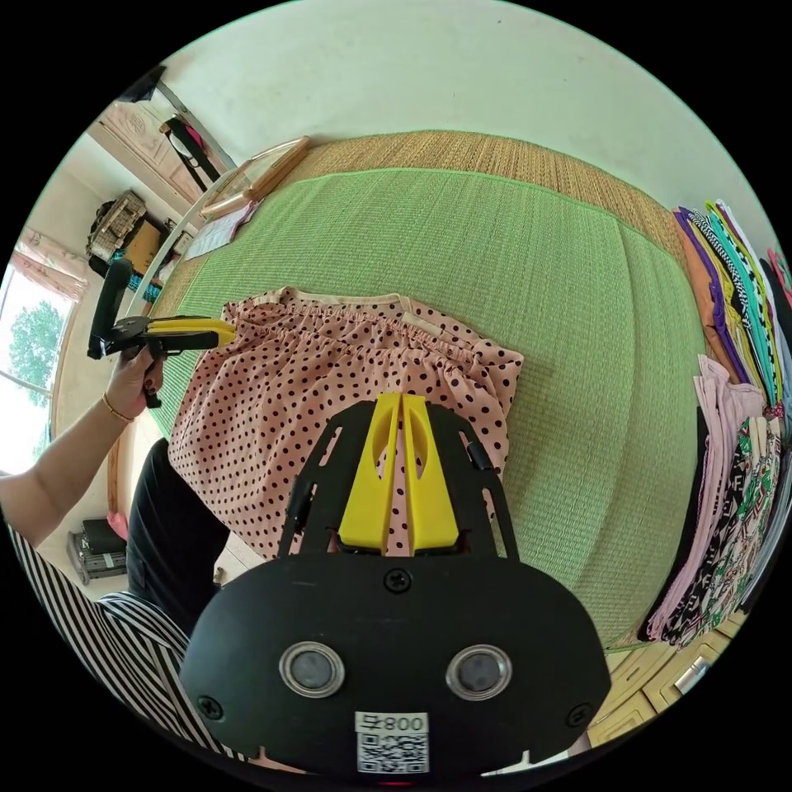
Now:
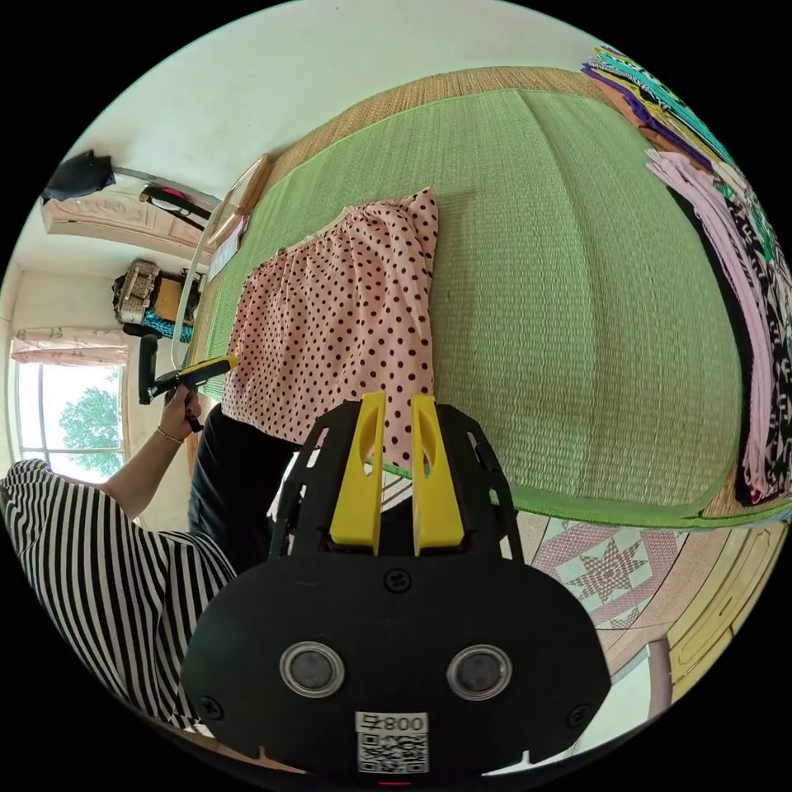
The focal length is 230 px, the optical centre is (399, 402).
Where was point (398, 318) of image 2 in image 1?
hidden
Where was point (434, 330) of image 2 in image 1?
hidden
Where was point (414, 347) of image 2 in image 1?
hidden
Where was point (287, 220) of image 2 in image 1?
[305, 245]
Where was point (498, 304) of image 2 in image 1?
[531, 520]
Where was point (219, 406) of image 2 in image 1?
[166, 445]
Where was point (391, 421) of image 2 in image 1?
hidden
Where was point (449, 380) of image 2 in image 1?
hidden
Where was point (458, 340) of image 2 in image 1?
hidden
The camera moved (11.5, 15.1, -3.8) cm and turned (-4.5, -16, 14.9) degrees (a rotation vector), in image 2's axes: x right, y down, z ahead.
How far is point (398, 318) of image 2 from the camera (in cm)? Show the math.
In image 1: hidden, so can't triangulate
Depth ~ 22.4 cm
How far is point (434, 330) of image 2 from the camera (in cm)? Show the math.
In image 1: hidden, so can't triangulate
Depth ~ 22.0 cm
